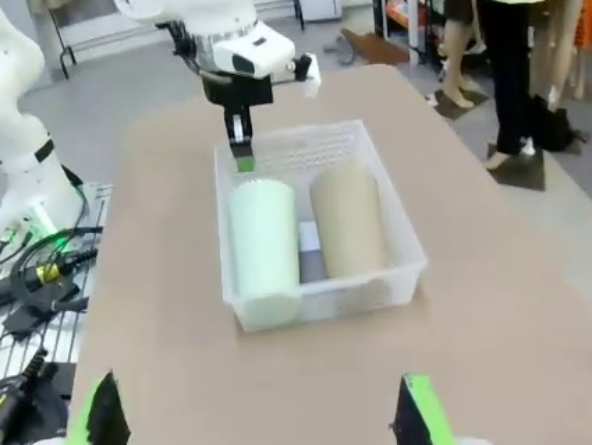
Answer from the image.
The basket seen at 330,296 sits 52cm from the camera.
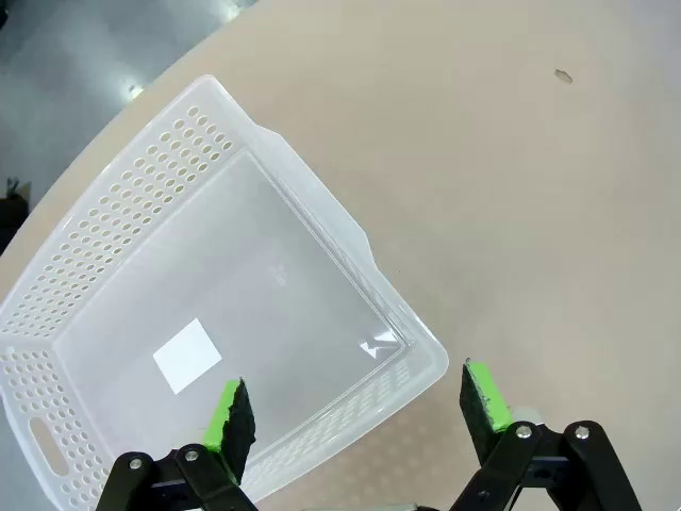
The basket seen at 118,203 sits 23cm from the camera.
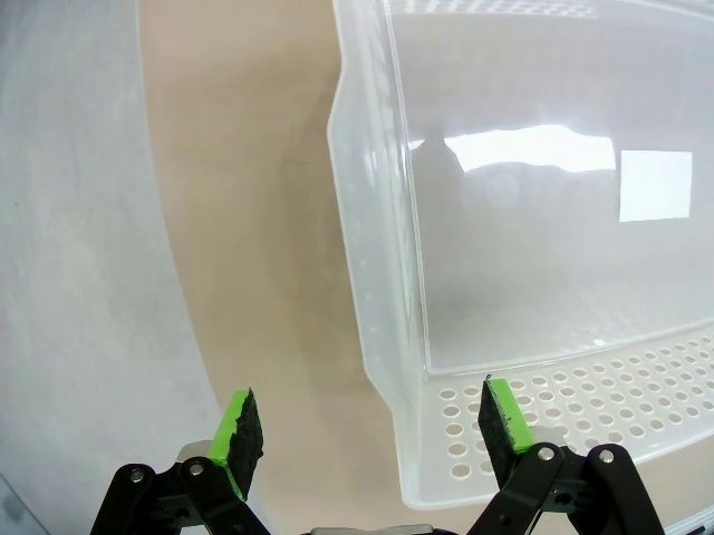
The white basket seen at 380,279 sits 11cm from the camera.
